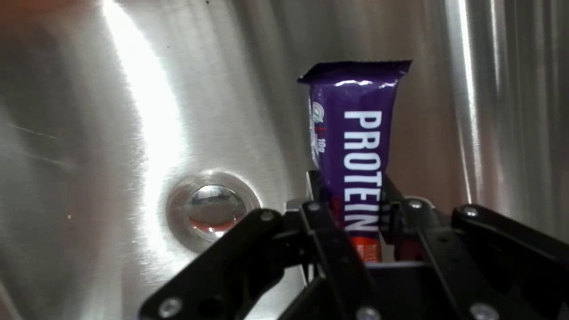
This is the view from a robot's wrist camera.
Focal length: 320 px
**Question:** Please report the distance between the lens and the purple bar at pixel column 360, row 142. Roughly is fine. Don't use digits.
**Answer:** one hundred thirty-four millimetres

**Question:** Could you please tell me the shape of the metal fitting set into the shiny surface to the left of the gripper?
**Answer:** Round, like a circle.

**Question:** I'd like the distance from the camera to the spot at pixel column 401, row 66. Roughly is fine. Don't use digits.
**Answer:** one hundred twenty-five millimetres

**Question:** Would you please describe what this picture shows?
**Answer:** A black gripper is at a purple-wrapped bar labelled "PROTEIN" above a shiny metal surface that looks like a sink with a round drain.

